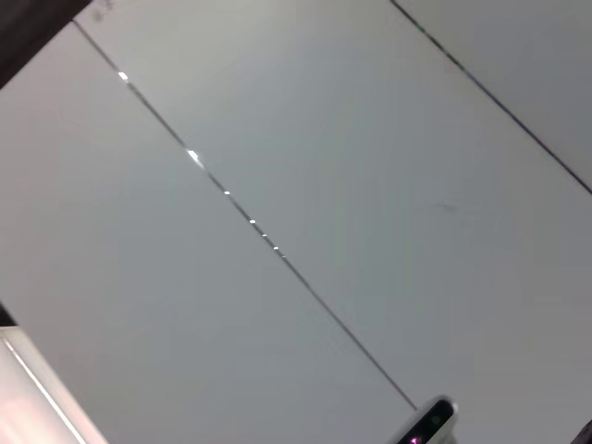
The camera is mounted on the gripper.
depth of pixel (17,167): 94 centimetres
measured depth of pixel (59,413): 85 centimetres
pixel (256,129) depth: 90 centimetres
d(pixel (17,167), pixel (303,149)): 48 centimetres
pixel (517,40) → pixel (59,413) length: 89 centimetres
